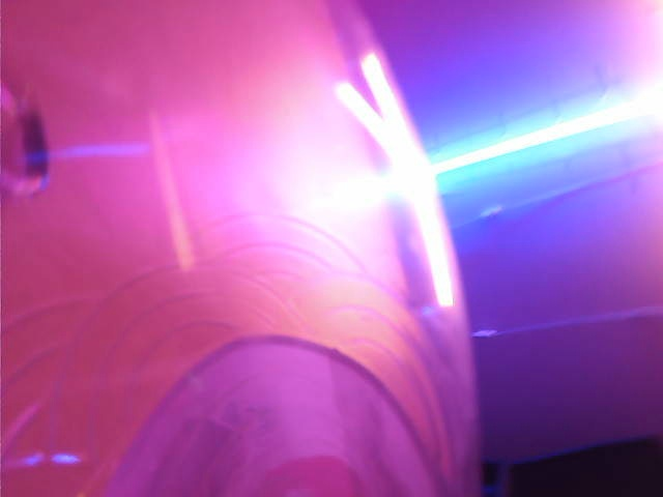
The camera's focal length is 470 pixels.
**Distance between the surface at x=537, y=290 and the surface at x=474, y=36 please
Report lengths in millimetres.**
Roughly 897 mm in a straight line.

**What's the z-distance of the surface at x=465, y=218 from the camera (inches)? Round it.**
67 in.

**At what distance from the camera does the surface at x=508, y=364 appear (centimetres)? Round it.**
It's about 166 cm away.

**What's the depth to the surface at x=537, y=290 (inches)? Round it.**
The depth is 64 in.

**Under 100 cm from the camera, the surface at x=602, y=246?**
No.

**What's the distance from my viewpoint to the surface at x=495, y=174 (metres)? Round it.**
Maybe 1.65 m.

